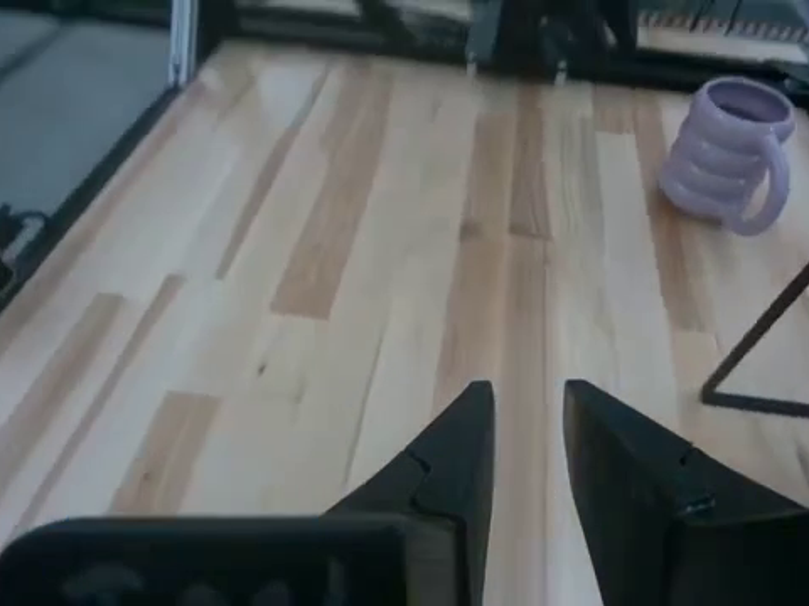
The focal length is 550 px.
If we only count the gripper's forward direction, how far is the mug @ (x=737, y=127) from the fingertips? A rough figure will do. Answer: 37 cm
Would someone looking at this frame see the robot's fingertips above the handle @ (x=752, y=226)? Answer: No
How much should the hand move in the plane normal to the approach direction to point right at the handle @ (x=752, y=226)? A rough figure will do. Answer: Right 22 cm and down 4 cm
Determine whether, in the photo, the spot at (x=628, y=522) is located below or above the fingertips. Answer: Below
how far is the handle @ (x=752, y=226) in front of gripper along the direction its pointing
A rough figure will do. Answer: 36 cm
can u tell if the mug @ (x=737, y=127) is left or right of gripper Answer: Right
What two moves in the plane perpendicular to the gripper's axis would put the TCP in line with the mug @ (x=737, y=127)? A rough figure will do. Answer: Right 20 cm and up 4 cm
